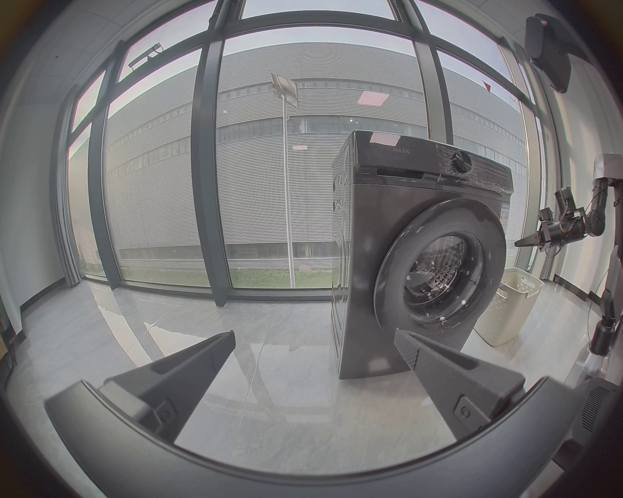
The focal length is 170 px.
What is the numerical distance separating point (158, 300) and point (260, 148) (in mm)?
1401

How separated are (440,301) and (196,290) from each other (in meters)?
1.526

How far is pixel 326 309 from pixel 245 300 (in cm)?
57.5

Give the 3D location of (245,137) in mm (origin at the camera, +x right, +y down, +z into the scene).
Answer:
(-401, -681, 882)

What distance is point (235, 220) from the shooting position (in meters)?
1.047

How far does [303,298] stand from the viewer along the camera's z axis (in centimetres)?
111.8

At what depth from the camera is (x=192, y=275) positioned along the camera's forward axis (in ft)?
3.771

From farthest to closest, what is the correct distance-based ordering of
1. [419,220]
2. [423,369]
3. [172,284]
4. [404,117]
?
[172,284], [404,117], [419,220], [423,369]

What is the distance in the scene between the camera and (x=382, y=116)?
2.709 feet

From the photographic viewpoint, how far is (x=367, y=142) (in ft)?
1.043

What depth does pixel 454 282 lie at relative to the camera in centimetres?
50.0

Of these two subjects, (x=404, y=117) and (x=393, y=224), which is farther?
(x=404, y=117)

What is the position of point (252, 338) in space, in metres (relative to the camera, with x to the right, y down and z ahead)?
(-0.303, 0.476, 0.797)

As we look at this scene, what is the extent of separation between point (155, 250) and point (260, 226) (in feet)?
3.188

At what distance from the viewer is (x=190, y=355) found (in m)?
0.058

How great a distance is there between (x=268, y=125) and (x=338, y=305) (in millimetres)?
1048

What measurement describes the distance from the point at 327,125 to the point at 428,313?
106.2 centimetres

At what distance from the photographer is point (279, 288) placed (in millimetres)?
1185

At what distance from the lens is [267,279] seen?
116.7cm

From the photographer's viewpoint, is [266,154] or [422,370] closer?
[422,370]

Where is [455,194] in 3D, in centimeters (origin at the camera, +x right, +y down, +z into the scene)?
(37.4, -14.2, 34.1)

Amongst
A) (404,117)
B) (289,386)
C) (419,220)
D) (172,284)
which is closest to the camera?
(419,220)

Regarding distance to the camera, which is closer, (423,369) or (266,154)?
(423,369)
